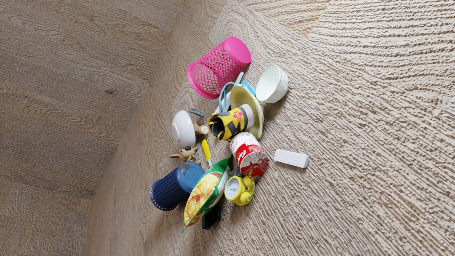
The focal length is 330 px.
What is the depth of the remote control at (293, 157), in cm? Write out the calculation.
Edges: (274, 154), (308, 162)
Real size across the view ≈ 9.0 cm
Size in pixels = √((308 - 274)² + (162 - 154)²) = 35 px
Distance from the camera = focal length · real size / size in pixels = 330 · 9.0 / 35 = 84.9 cm
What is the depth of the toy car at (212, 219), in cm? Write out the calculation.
Edges: (201, 227), (221, 209)
Real size across the view ≈ 9.0 cm
Size in pixels = √((221 - 201)² + (227 - 209)²) = 27 px
Distance from the camera = focal length · real size / size in pixels = 330 · 9.0 / 27 = 110.0 cm
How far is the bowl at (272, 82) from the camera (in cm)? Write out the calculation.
Edges: (272, 65), (272, 103)
Real size across the view ≈ 11.5 cm
Size in pixels = 103 - 65 = 38 px
Distance from the camera = focal length · real size / size in pixels = 330 · 11.5 / 38 = 99.9 cm
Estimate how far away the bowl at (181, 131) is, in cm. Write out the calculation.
Edges: (181, 110), (192, 147)
Real size across the view ≈ 17.1 cm
Size in pixels = √((192 - 181)² + (147 - 110)²) = 39 px
Distance from the camera = focal length · real size / size in pixels = 330 · 17.1 / 39 = 144.7 cm
